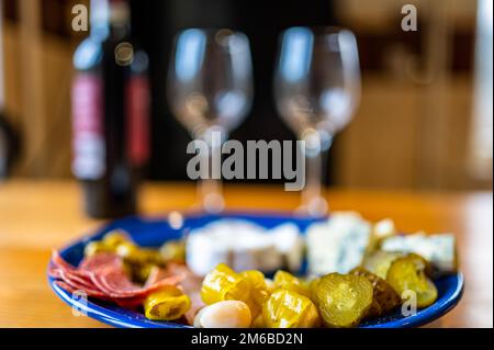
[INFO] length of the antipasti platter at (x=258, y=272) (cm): 27.0
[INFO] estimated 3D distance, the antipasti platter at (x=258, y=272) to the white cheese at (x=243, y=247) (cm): 17.5
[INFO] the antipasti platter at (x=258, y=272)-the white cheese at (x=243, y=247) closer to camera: antipasti platter
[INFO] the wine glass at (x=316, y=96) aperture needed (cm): 8.6
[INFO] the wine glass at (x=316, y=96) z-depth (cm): 89.8
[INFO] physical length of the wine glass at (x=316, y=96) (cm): 19.3
